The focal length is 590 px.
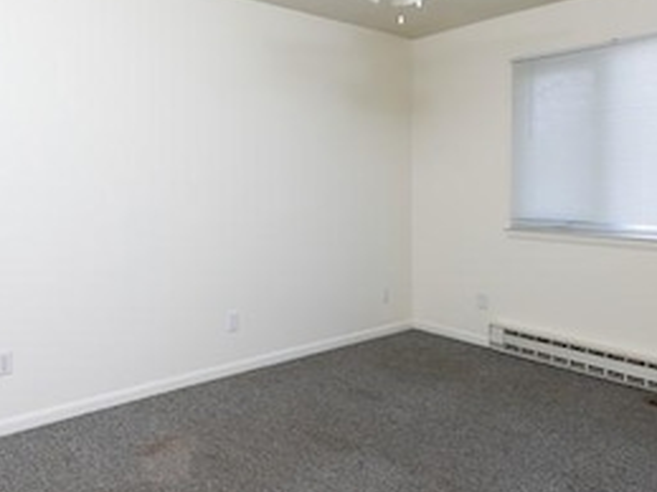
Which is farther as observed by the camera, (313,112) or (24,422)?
(313,112)

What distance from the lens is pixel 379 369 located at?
424 centimetres

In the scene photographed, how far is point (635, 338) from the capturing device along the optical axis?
419cm

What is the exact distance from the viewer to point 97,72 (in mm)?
3071

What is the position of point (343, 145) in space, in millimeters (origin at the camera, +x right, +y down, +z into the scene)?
(52, -805, 4641)

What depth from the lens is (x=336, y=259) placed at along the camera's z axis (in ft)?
15.3

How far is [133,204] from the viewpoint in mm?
3315

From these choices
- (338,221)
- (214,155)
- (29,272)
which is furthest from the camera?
(338,221)

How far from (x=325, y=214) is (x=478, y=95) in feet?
5.09

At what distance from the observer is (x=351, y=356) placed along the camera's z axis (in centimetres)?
451

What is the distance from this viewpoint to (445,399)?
12.3 feet

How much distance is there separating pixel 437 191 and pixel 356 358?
163 centimetres

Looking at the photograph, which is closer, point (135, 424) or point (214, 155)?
point (135, 424)

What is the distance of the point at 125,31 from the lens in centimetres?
319

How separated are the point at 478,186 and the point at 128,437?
3.29 meters

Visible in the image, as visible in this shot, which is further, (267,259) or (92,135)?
(267,259)

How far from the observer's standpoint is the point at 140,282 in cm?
340

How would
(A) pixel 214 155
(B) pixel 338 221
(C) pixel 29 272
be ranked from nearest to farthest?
(C) pixel 29 272
(A) pixel 214 155
(B) pixel 338 221

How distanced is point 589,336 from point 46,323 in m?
3.55

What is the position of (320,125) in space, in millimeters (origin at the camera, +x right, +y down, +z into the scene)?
(-120, -929, 4438)

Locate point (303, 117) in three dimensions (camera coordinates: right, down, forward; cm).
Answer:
(-25, -96, 430)

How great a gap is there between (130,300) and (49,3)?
67.5 inches

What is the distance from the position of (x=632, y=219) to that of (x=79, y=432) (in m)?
3.66
